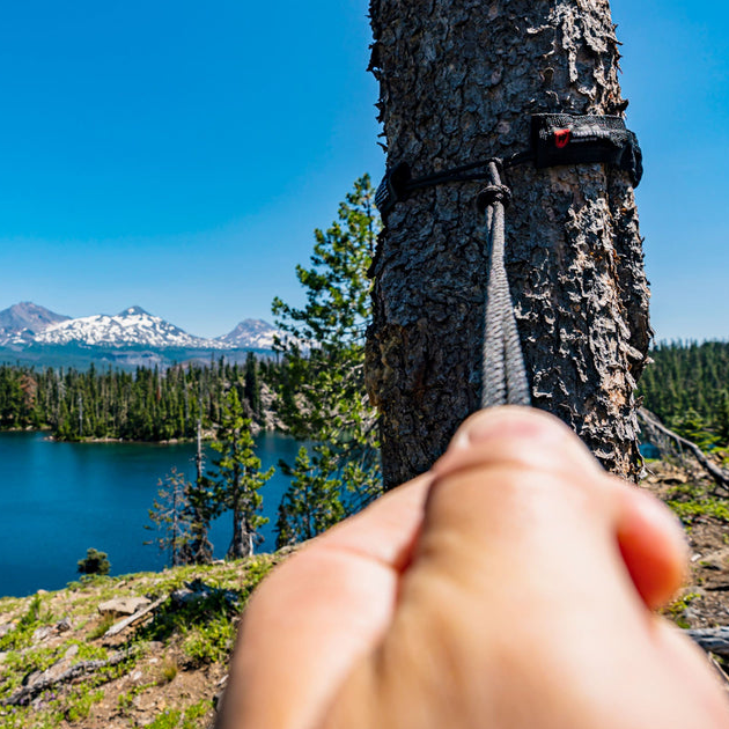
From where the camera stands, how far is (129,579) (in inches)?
494

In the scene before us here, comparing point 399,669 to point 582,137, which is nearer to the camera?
point 399,669

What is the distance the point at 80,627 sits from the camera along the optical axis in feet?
23.9

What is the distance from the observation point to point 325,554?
0.48m

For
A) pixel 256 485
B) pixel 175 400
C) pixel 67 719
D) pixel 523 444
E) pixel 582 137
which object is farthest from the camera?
pixel 175 400

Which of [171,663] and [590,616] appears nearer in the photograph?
[590,616]

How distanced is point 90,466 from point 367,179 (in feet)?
203

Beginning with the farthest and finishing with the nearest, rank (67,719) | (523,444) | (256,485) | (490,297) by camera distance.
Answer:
(256,485)
(67,719)
(490,297)
(523,444)

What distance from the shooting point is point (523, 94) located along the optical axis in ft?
5.74

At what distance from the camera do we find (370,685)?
362 millimetres

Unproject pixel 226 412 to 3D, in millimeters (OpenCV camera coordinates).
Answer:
(-6482, 2208, 24092)

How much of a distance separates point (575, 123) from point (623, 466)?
1198 mm

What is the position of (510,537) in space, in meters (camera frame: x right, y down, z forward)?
(0.12, 0.14, 0.41)

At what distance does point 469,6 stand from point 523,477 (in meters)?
1.97

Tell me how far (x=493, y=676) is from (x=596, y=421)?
153 cm

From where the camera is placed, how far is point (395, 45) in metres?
2.01

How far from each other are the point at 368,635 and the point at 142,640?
6386 millimetres

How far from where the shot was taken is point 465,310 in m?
1.78

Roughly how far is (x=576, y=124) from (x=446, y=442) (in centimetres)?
121

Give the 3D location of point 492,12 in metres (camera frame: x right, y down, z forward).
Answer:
(0.47, -1.29, 1.77)

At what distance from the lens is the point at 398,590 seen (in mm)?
453

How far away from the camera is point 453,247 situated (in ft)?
5.97
